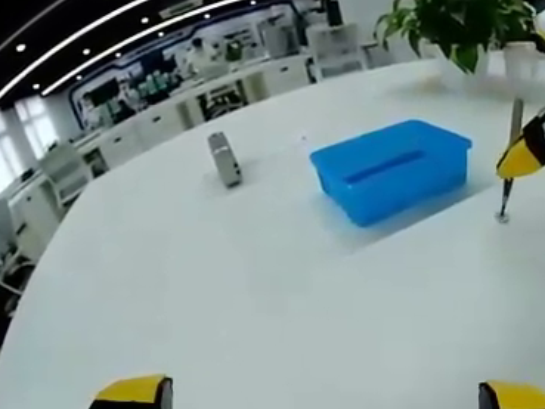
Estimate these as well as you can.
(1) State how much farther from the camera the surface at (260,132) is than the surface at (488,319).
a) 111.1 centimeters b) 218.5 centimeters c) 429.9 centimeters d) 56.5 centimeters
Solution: d
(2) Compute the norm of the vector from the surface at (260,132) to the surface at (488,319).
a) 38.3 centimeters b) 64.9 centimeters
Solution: b
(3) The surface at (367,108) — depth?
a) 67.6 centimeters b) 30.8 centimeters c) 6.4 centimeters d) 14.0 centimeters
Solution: a
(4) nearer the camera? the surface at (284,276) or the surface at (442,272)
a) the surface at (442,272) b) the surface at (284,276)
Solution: a
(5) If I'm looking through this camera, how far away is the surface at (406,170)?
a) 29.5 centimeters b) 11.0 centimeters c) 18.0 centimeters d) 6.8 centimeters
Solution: a
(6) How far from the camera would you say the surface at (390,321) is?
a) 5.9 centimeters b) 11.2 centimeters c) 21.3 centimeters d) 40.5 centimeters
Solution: c
